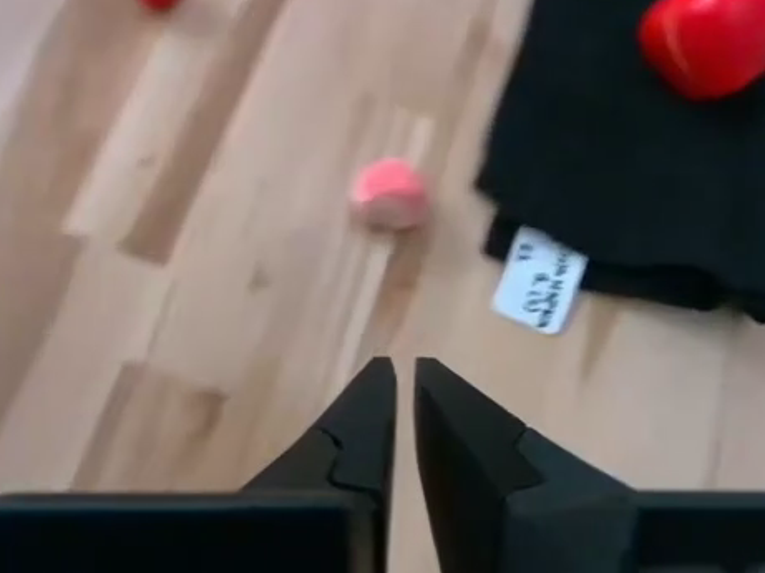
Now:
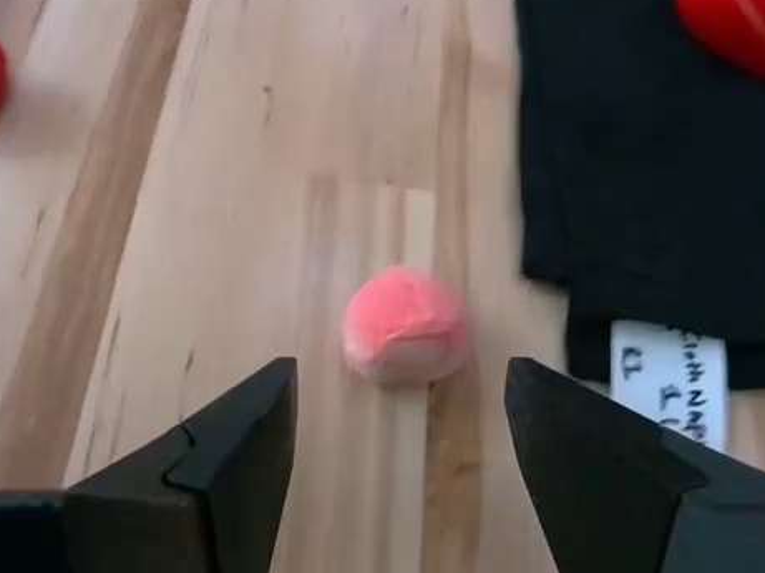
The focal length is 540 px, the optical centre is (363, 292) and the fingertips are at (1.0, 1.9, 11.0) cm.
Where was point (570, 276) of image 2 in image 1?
[500, 192]
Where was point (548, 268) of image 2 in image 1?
[490, 184]
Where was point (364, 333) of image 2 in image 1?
[365, 189]
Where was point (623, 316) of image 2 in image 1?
[525, 222]
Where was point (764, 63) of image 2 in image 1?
[684, 88]
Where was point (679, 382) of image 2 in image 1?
[549, 273]
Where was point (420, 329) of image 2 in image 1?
[396, 191]
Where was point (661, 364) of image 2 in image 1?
[542, 259]
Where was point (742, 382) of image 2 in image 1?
[590, 284]
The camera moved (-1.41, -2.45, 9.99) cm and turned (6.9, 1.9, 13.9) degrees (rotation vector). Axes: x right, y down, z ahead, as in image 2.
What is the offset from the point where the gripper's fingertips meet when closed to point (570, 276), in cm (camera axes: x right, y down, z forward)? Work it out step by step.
Same point in image 1: (500, 192)
Lens distortion: small
Without the rotation = (500, 192) rotated by (-6.9, -1.9, -13.9) degrees = (459, 231)
Disparity in x = 459 - 570 = -111 px
Pixels from centre = 459 - 363 = 96 px
Depth = (focal length × move right - pixels from centre × move ahead) / disparity = (540 × (-1.41) - 96 × 9.99) / (-111) = (-761.4 - 959.04) / (-111) = -1720.44 / (-111) = 15.5 cm
Right of the camera = (x - centre x) × depth / focal length = (570 - 363) × 15.5 / 540 = 5.9 cm
Down from the camera = (y - centre y) × depth / focal length = (276 - 292) × 15.5 / 540 = -0.5 cm
From the fingertips = (right, down, depth) - fingertips = (5.9, -0.5, 15.5) - (1.0, 1.9, 11.0) = (4.9, -2.4, 4.5) cm
Between the fingers? no
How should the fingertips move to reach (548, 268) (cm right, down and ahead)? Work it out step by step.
Same point in image 1: (490, 184)
Lens distortion: small
Without the rotation = (490, 184) rotated by (-6.9, -1.9, -13.9) degrees = (448, 226)
Disparity in x = 448 - 548 = -100 px
Pixels from centre = 448 - 363 = 85 px
Depth = (focal length × move right - pixels from centre × move ahead) / disparity = (540 × (-1.41) - 85 × 9.99) / (-100) = (-761.4 - 849.15) / (-100) = -1610.55 / (-100) = 16.1 cm
Right of the camera = (x - centre x) × depth / focal length = (548 - 363) × 16.1 / 540 = 5.5 cm
Down from the camera = (y - centre y) × depth / focal length = (268 - 292) × 16.1 / 540 = -0.7 cm
From the fingertips = (right, down, depth) - fingertips = (5.5, -0.7, 16.1) - (1.0, 1.9, 11.0) = (4.5, -2.6, 5.1) cm
Between the fingers? no
